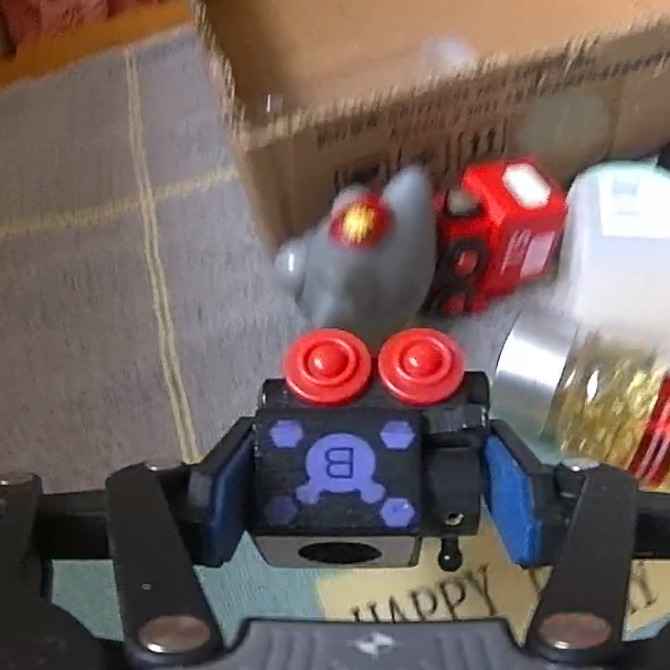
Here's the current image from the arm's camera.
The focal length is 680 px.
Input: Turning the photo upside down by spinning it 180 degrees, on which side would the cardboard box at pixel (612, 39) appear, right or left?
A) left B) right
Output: A
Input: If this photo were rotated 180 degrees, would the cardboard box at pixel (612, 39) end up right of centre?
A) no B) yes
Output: A
